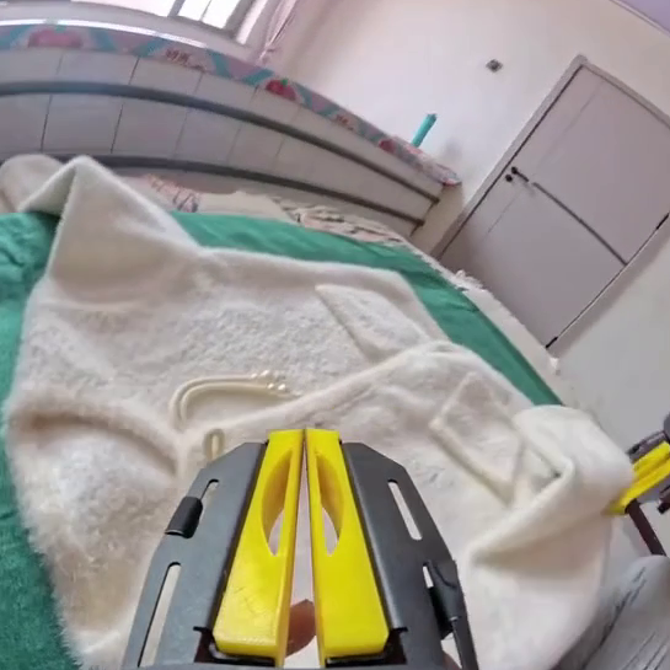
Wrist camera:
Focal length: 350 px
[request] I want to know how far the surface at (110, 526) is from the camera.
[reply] 168 mm.
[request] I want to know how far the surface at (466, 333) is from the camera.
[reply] 857 mm.
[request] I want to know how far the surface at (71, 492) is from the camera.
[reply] 166 mm.
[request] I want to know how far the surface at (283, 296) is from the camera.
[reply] 502 mm.
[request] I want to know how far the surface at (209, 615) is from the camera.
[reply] 50 mm.
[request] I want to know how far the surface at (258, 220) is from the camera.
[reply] 723 mm.
